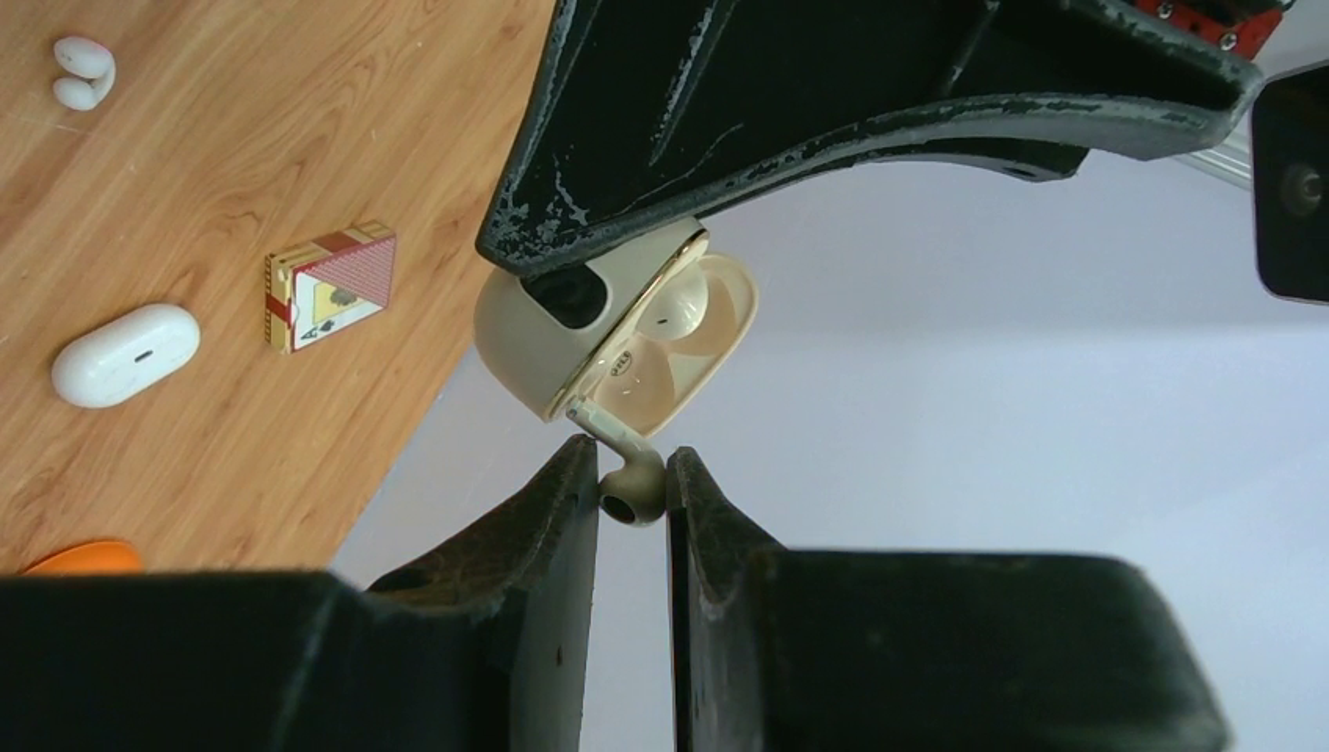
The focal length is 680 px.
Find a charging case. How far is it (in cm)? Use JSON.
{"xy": [569, 353], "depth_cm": 13.5}
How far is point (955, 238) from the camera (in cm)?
70.4
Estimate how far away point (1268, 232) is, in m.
0.133
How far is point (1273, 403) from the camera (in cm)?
64.4
